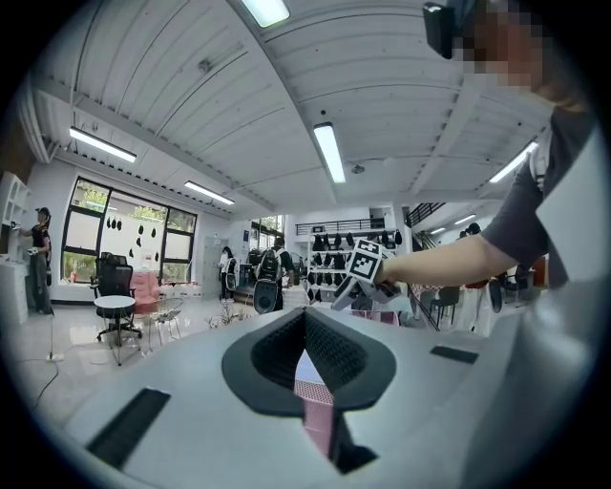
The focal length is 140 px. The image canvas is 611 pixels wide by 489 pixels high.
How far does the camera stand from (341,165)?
6.064 feet

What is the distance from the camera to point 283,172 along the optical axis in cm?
262.4

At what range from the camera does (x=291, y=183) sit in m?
3.068

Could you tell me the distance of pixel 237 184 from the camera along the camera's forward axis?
2.954 m

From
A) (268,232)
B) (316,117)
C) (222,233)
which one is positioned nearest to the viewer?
(316,117)

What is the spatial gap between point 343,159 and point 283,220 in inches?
163.66

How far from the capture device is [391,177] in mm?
2601

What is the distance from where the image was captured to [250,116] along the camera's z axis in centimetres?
135.5

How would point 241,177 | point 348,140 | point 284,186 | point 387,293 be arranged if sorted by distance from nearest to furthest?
point 387,293
point 348,140
point 241,177
point 284,186

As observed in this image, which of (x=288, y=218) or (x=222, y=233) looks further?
(x=288, y=218)

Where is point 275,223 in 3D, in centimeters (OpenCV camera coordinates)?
(-114.3, -69.5, 545.8)

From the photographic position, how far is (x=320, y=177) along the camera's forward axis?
2.785m

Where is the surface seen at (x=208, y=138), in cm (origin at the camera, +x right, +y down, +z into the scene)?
(-139.0, -148.7, 158.0)

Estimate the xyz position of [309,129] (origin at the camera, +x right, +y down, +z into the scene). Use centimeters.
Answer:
(5.8, -136.7, 150.4)

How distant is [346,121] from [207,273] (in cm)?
459.3

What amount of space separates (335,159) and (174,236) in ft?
15.026

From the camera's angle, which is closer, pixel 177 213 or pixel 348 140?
pixel 348 140

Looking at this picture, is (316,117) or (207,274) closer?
(316,117)

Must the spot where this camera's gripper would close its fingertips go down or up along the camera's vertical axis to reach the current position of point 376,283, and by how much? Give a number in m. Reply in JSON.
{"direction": "down", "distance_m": 0.045}

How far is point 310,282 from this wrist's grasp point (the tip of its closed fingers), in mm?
3117

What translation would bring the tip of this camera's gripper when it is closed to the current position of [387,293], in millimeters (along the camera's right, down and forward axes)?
(189, 74, 198)

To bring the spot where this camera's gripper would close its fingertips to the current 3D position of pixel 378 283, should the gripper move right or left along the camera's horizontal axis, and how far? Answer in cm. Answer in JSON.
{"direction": "right", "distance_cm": 16.3}

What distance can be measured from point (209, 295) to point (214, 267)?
2.693 feet

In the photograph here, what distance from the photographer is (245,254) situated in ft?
16.887

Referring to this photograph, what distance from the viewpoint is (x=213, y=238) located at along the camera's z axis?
384.0cm

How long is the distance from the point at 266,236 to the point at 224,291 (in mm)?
2521

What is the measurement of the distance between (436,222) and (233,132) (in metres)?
7.393
